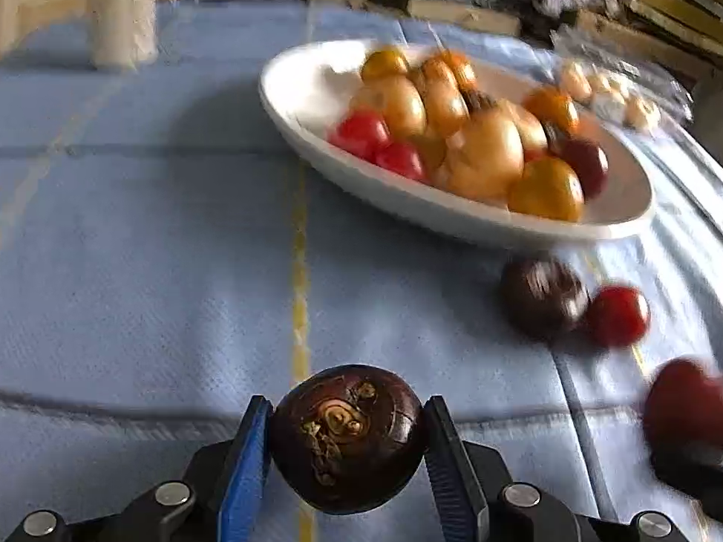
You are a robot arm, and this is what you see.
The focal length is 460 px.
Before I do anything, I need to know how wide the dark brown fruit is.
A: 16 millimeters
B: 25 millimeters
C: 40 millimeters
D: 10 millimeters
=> C
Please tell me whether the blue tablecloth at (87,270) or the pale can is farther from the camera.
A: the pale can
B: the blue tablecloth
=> A
